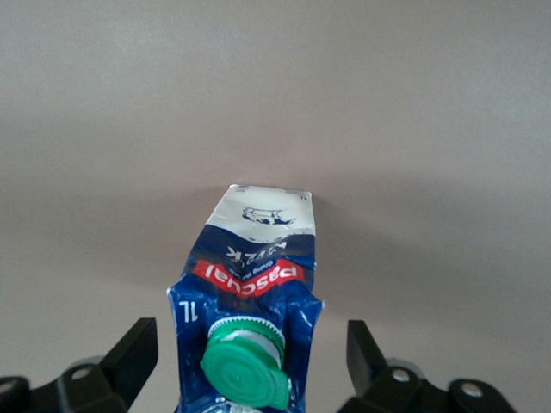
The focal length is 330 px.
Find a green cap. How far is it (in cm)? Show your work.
Position in the image: (242, 361)
Edge pixels: (201, 363), (281, 363)
Span in pixels = 281 - 201 = 80 px
Actual span ≈ 3.1 cm
Distance from the camera = focal length * actual span / span in pixels = 330 * 3.1 / 80 = 12.8 cm
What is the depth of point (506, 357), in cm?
34.7
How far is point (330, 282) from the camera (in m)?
0.331
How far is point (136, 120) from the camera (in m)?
0.295
